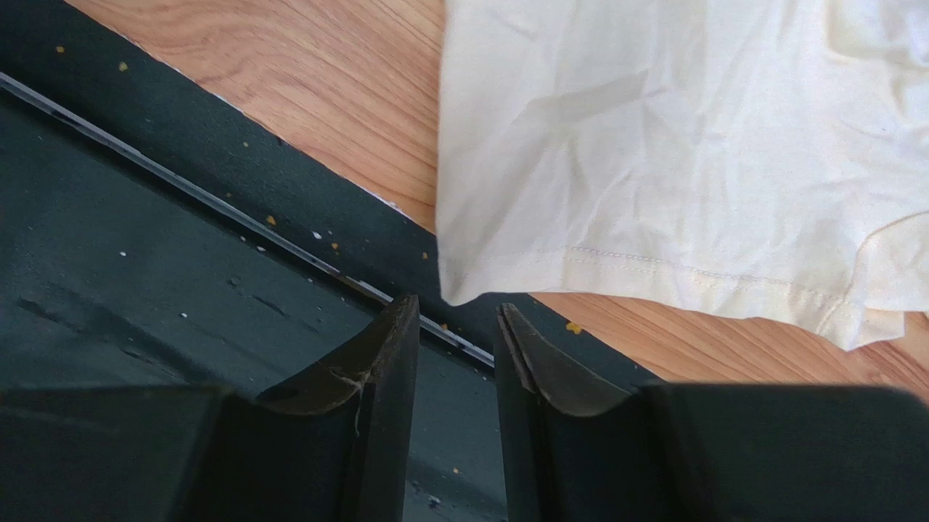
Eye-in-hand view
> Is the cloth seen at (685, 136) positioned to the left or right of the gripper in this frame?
Right
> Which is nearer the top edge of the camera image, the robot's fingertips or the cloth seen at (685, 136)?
The cloth seen at (685, 136)
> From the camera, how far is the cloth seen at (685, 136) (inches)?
About 6.5 inches
